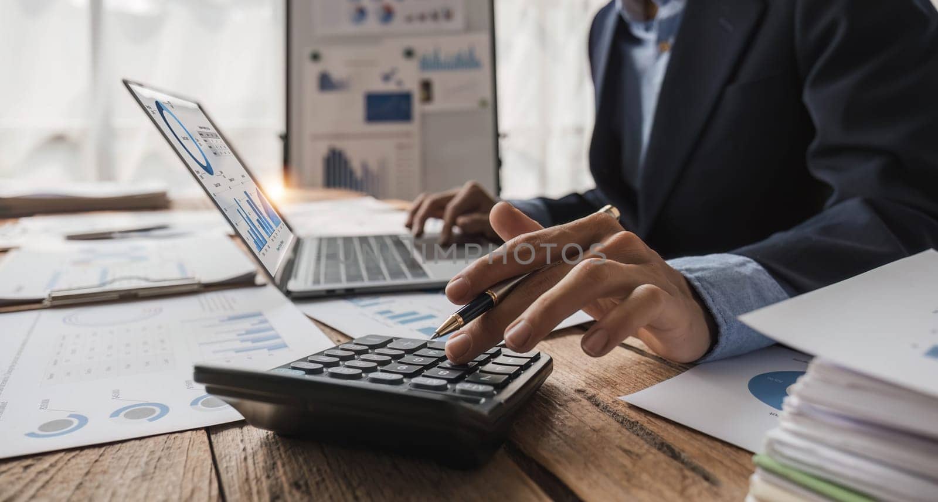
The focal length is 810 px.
Could you tell me how long the black pen at (492, 296) is in the real world?
Answer: approximately 12.7 cm
Can you estimate how long the laptop at (275, 228) is?
Answer: approximately 30.6 cm
Planning a pinch grasp on the black pen at (492, 296): how wide is it?
Answer: approximately 1.0 cm
